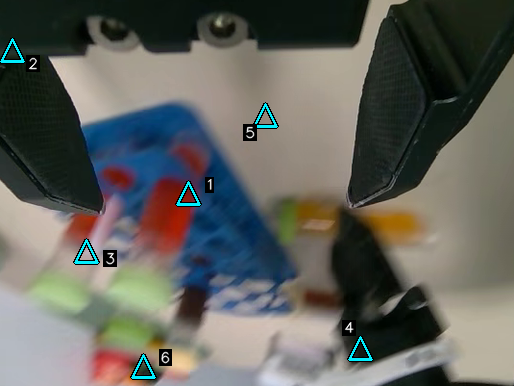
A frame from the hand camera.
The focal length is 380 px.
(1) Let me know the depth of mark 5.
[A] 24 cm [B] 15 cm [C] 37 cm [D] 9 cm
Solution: [A] 24 cm
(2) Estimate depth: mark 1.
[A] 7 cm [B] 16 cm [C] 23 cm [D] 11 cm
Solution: [C] 23 cm
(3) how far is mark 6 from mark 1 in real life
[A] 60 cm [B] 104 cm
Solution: [A] 60 cm
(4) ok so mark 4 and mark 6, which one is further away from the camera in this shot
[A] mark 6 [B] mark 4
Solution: [A] mark 6
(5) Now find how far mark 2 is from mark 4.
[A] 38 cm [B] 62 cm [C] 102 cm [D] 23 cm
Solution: [D] 23 cm
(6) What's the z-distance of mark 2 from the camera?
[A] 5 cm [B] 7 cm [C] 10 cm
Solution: [A] 5 cm
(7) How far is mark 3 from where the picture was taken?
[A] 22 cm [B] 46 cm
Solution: [A] 22 cm
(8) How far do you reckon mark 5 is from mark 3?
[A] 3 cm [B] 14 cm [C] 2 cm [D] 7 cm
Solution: [B] 14 cm
